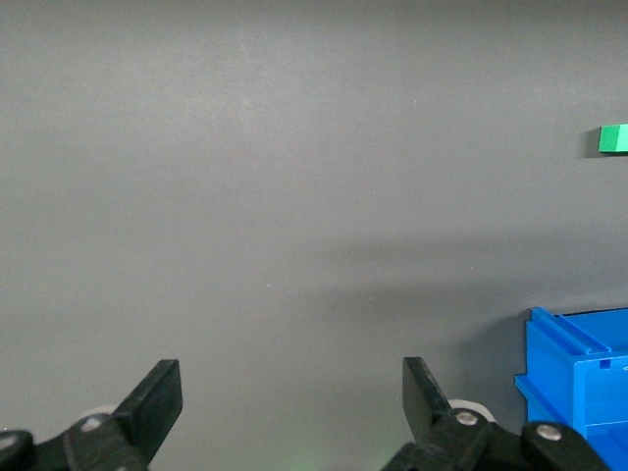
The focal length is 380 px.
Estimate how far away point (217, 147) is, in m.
0.54
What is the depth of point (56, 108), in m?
0.53
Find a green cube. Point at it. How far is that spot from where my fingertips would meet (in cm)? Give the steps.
Where the fingertips would meet: at (293, 383), depth ≈ 16.4 cm
Green cube: at (613, 136), depth ≈ 49.6 cm
Ahead = object depth - fingertip depth = 49.6 - 16.4 = 33.2 cm
Right of the fingertips ≈ 40.1 cm
Down from the fingertips ≈ -19.8 cm
Straight-line distance = √(ahead² + right² + down²) = √(33.2² + 40.1² + (-19.8)²) = 55.7 cm
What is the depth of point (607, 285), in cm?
57.3
